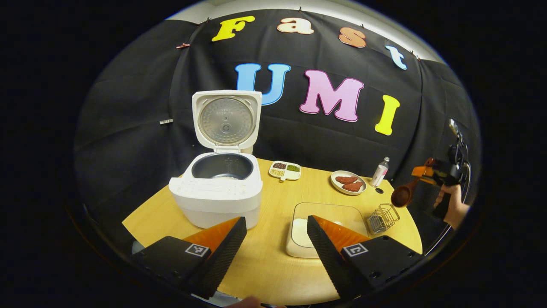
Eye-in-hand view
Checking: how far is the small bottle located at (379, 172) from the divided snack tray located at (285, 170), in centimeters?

52.2

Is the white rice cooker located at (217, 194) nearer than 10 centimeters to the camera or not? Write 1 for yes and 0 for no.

0

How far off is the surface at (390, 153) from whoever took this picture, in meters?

0.677

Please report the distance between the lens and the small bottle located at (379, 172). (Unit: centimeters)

57.2

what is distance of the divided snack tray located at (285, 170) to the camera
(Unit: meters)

0.682

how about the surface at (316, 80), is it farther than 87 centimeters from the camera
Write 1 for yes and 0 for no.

0

